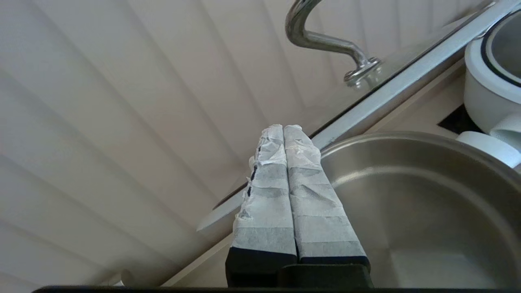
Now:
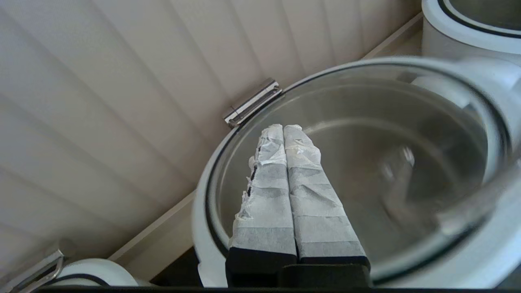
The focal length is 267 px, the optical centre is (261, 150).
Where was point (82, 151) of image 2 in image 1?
[145, 190]
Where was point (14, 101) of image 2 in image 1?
[99, 150]
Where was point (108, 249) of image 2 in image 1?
[158, 280]
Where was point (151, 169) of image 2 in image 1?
[201, 205]
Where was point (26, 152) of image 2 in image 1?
[101, 192]
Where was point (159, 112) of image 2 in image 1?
[213, 155]
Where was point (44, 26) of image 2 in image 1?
[131, 88]
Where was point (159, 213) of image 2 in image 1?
[204, 247]
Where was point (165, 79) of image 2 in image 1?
[221, 126]
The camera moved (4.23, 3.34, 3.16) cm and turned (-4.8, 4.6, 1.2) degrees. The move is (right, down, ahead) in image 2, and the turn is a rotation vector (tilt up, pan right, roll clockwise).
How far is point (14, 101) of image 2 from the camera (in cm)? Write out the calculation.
In image 1: (99, 150)
Lens distortion: small
With the camera's turn undone = (99, 150) rotated by (4.8, -4.6, -1.2) degrees = (67, 131)
Disparity in x = 67 - 14 = 53 px
Pixels from centre = 67 - 261 = -194 px
Depth = (focal length · move right - pixels from centre · move ahead) / disparity = (267 · 4.23 - (-194) · 3.16) / 53 = (1129.41 - (-613.04)) / 53 = 1742.45 / 53 = 32.9 cm
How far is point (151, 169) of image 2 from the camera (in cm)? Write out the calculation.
In image 1: (201, 205)
Lens distortion: small
With the camera's turn undone = (201, 205) rotated by (4.8, -4.6, -1.2) degrees = (180, 184)
Disparity in x = 180 - 151 = 29 px
Pixels from centre = 180 - 261 = -81 px
Depth = (focal length · move right - pixels from centre · move ahead) / disparity = (267 · 4.23 - (-81) · 3.16) / 29 = (1129.41 - (-255.96)) / 29 = 1385.37 / 29 = 47.8 cm
